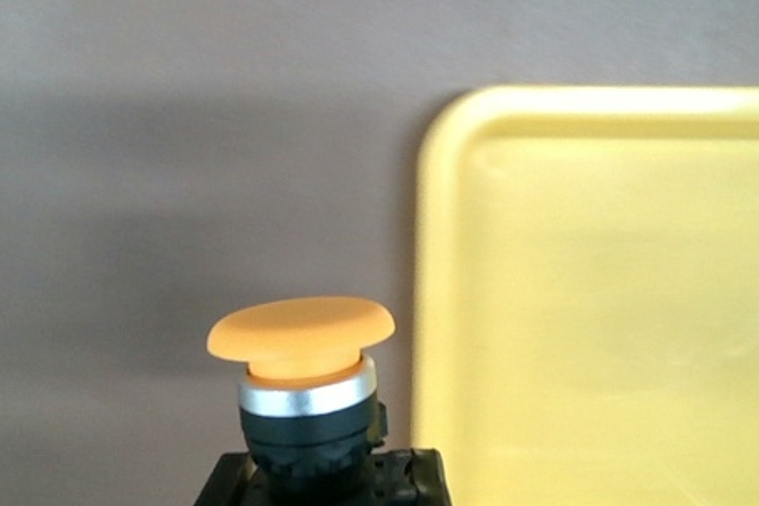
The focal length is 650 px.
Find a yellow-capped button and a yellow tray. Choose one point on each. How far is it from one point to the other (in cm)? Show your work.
Yellow-capped button: at (301, 346), depth ≈ 12.8 cm
Yellow tray: at (668, 346), depth ≈ 33.1 cm
Gap across the image ≈ 17.0 cm
Depth gap = 33.1 - 12.8 = 20.3 cm
Straight-line distance = √(gap across the image² + depth gap²) = √(17.0² + 20.3²) = 26.5 cm
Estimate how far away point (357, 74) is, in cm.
29.9
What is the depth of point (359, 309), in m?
0.144
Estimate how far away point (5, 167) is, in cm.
30.8
